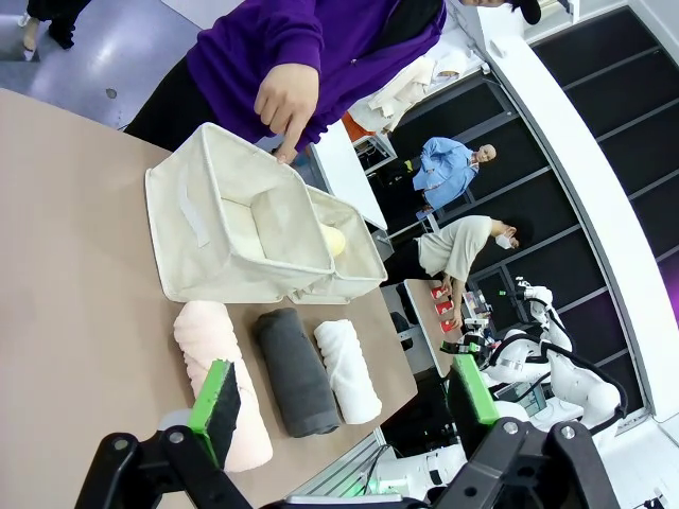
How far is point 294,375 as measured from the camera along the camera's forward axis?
565 millimetres

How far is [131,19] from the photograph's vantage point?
180.4cm

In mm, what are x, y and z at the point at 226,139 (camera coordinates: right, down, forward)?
(-168, -182, 539)

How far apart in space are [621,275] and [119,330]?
441.4 centimetres

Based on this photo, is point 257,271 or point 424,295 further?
point 424,295

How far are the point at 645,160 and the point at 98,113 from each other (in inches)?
194.86

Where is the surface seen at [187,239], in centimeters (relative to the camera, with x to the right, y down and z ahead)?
(-20.2, -2.9, 48.7)

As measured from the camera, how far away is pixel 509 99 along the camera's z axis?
404.8 cm

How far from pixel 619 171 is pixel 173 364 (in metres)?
4.61

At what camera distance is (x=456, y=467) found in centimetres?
90.4

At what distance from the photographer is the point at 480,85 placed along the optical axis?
4220 millimetres

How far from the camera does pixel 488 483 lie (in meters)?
0.07

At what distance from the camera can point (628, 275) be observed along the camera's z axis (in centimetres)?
330.0

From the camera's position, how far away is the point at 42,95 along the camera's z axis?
1.11 meters

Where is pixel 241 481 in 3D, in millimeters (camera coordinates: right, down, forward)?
(-130, 295, 442)

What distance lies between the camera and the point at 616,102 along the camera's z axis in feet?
11.18

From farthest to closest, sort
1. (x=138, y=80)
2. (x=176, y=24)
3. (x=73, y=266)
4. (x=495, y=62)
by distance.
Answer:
(x=495, y=62) → (x=176, y=24) → (x=138, y=80) → (x=73, y=266)

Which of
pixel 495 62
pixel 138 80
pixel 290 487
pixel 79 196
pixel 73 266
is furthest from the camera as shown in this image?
pixel 495 62

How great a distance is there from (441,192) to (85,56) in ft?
8.26

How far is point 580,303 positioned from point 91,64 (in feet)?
15.31

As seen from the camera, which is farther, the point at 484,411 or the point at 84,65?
the point at 84,65

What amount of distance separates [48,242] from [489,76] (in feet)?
16.28

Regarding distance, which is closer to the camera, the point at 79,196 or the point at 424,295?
the point at 79,196
